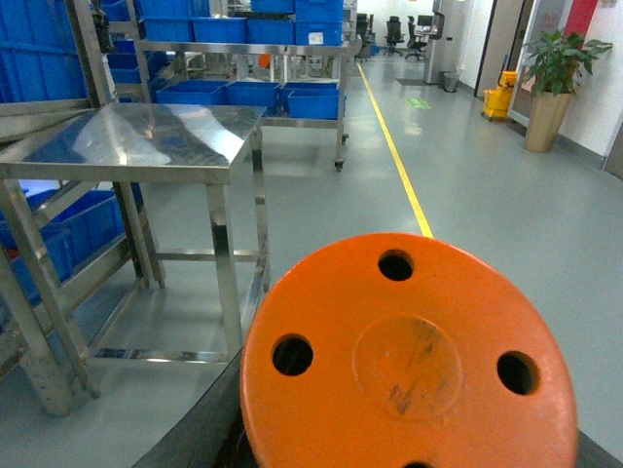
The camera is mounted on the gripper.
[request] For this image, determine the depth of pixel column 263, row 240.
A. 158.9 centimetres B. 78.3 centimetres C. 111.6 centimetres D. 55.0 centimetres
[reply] A. 158.9 centimetres
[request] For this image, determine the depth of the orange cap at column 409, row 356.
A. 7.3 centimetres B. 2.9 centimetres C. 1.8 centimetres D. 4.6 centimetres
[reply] A. 7.3 centimetres
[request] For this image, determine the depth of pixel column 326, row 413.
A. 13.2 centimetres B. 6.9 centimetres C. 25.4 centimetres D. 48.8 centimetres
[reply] B. 6.9 centimetres
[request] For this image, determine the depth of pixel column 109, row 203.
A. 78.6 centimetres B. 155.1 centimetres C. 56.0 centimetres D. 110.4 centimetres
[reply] B. 155.1 centimetres
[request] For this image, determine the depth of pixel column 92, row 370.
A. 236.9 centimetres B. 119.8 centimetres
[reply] B. 119.8 centimetres
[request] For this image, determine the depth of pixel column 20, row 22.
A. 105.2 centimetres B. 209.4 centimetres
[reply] A. 105.2 centimetres
